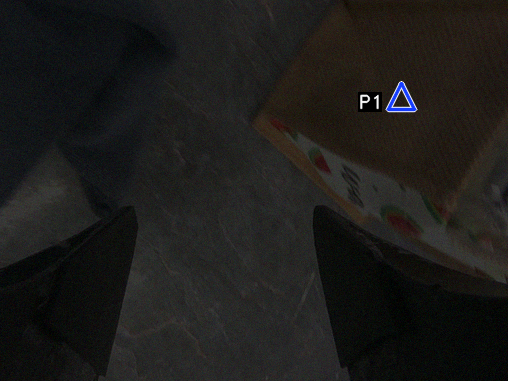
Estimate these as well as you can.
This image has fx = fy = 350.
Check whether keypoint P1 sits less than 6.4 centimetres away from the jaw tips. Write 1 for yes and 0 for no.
0

